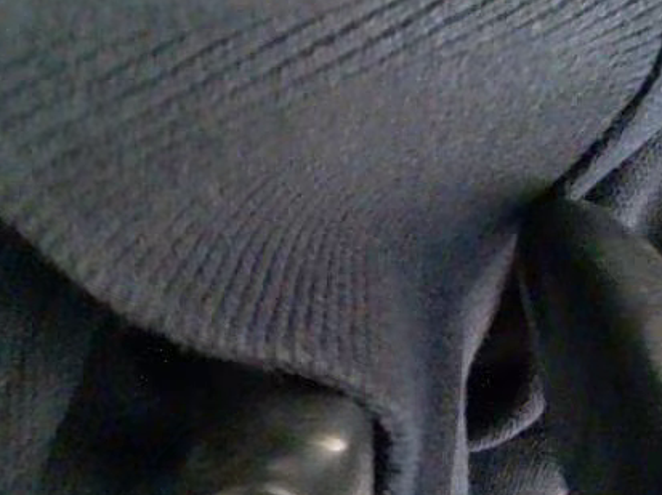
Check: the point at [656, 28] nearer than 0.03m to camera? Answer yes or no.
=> no
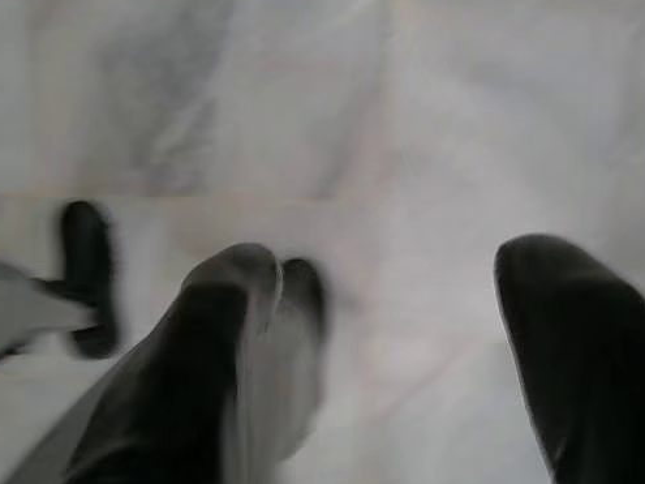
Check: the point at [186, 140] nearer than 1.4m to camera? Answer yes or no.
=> yes
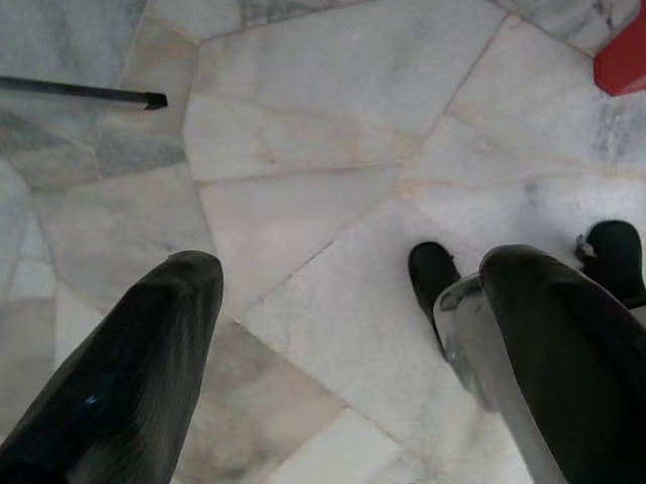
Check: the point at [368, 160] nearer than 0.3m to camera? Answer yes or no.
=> no
